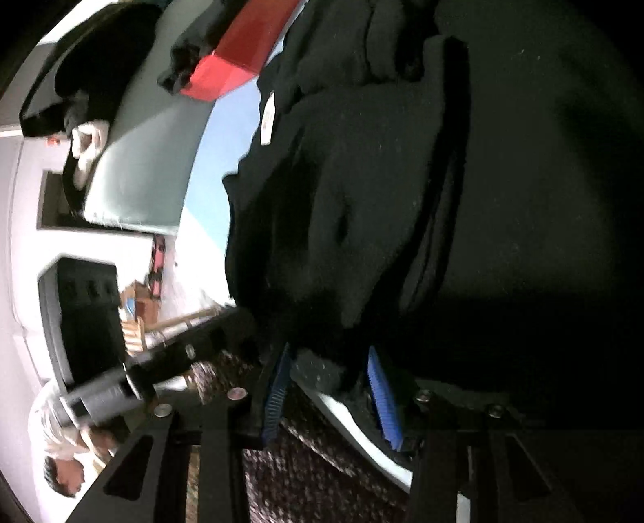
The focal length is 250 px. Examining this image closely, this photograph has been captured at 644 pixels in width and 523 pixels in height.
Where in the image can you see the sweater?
[405,179]

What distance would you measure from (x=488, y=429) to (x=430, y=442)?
0.065 feet

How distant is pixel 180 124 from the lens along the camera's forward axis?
0.359 m

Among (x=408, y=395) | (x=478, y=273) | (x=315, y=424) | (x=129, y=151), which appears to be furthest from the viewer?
(x=129, y=151)

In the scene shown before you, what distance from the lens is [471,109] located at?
0.100m

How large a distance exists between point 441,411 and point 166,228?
493 mm

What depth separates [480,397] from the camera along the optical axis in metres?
0.088

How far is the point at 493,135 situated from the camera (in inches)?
3.67

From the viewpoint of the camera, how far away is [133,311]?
2.620 metres

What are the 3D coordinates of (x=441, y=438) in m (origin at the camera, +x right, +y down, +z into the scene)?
(0.033, 0.048, 0.050)

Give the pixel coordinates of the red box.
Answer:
(229, 69)

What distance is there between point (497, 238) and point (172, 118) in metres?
0.500

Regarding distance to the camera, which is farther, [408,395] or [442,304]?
[442,304]

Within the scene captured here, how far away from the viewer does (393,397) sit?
0.242 ft

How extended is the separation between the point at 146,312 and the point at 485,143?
3.667 m

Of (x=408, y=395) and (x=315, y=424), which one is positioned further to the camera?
(x=315, y=424)

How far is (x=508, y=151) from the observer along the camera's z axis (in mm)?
89

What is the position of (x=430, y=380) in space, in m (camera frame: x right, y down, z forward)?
(0.055, 0.059, 0.109)

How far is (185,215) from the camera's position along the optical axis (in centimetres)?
41.1
